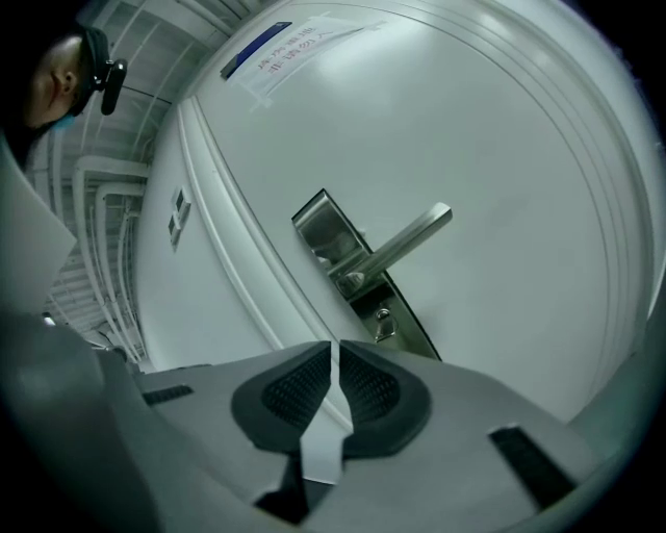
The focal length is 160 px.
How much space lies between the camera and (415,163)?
0.563 feet

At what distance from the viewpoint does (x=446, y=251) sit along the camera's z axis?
0.175m

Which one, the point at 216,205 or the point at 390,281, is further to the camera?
the point at 216,205

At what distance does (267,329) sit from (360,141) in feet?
1.127

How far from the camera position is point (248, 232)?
273 millimetres

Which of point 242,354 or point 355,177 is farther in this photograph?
point 242,354

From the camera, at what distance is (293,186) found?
0.762 ft

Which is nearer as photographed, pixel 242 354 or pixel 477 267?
pixel 477 267

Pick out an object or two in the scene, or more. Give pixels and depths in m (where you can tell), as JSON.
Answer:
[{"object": "paper notice", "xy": [285, 47]}, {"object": "small key", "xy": [384, 324], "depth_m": 0.207}]

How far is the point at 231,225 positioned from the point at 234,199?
5.7cm

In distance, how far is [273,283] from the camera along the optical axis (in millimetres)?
264

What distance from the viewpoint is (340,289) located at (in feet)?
0.537

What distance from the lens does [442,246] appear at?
0.579 feet

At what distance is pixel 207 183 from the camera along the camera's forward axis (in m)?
0.286

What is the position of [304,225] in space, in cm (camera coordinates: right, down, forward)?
(-4.4, -5.7, 22.6)

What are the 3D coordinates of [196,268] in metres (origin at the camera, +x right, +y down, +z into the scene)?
(-0.398, 0.011, 0.369)

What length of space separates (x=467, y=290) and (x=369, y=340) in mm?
160

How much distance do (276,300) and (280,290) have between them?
0.019 metres
